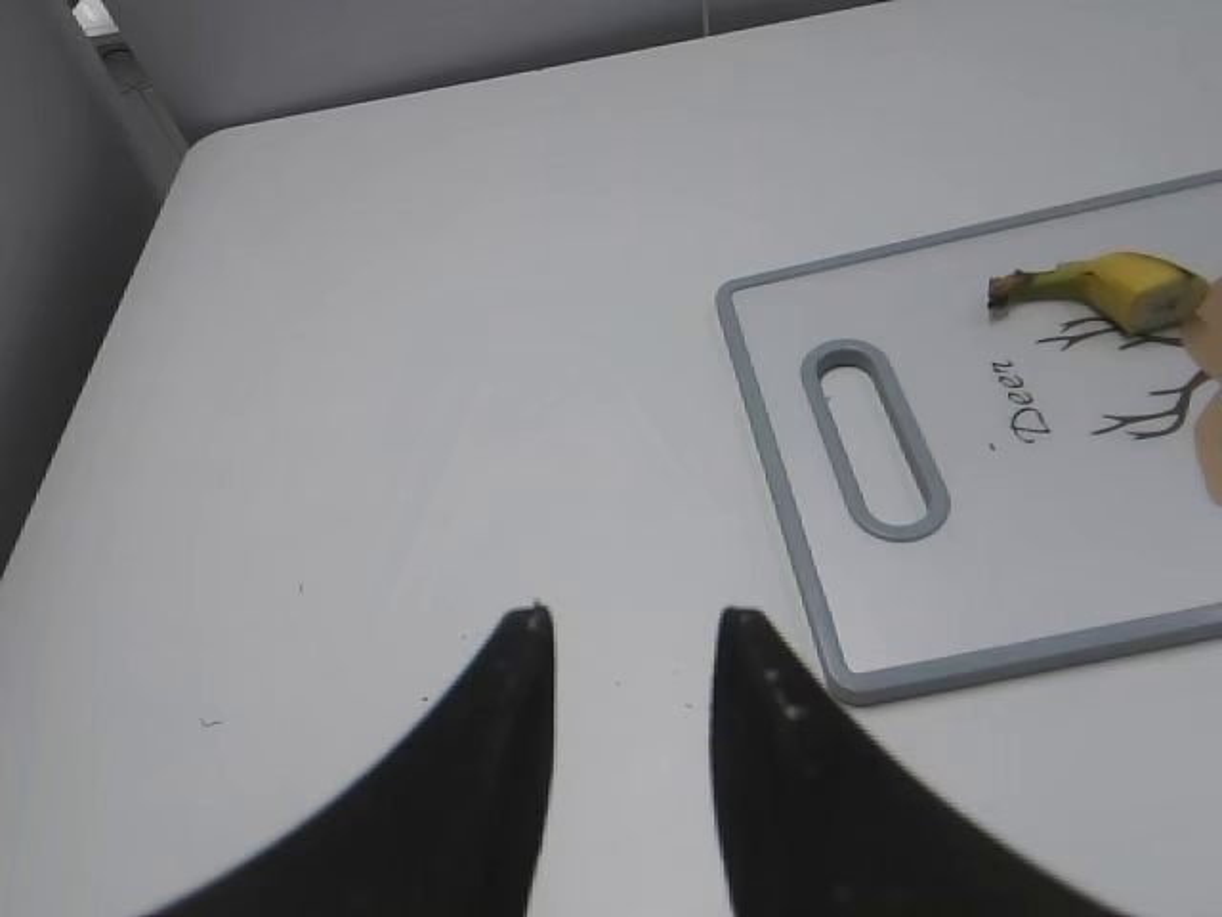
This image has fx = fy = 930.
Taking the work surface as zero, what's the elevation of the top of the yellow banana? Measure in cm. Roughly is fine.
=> 3
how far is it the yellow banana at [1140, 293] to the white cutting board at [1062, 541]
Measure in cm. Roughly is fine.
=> 12
